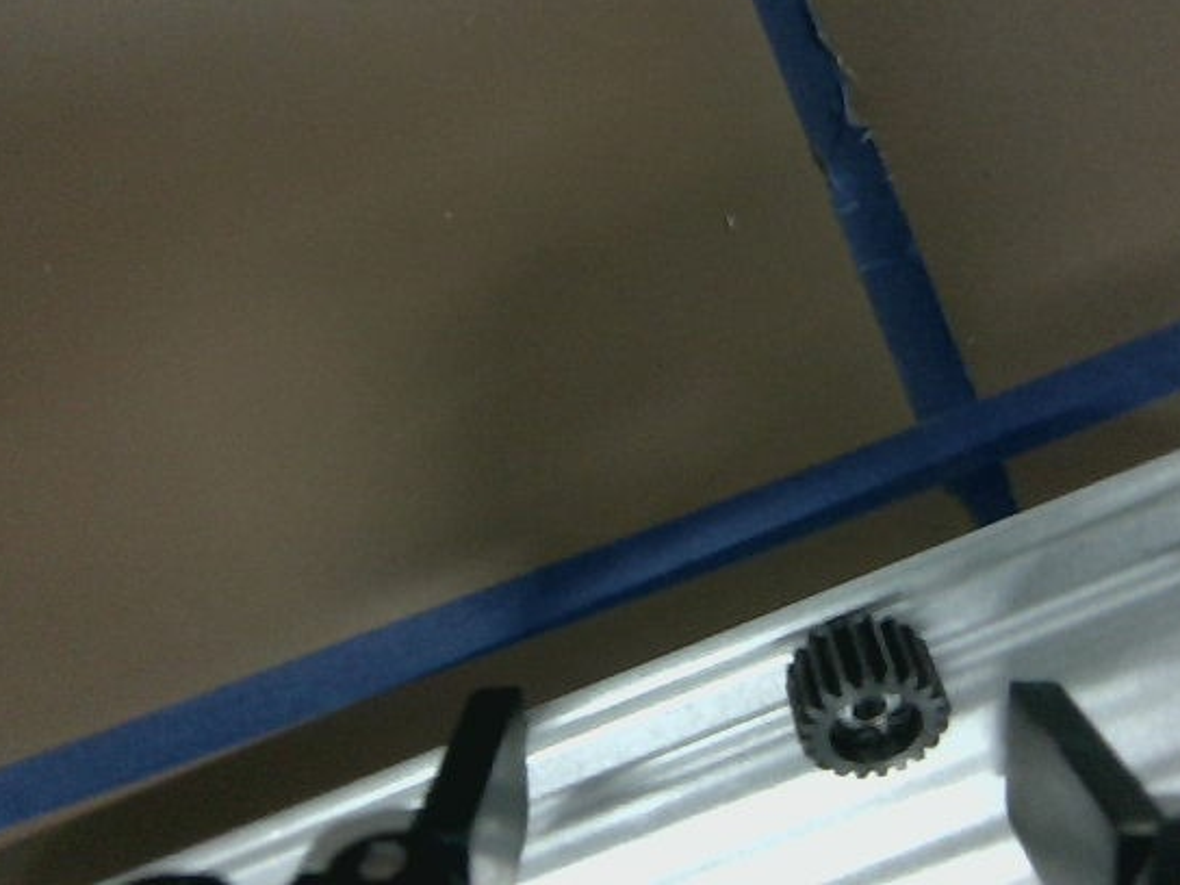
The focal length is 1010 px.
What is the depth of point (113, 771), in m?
0.17
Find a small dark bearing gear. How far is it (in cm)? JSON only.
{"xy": [868, 701], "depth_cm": 14.7}
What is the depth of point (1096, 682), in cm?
15.5
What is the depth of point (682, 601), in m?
0.16
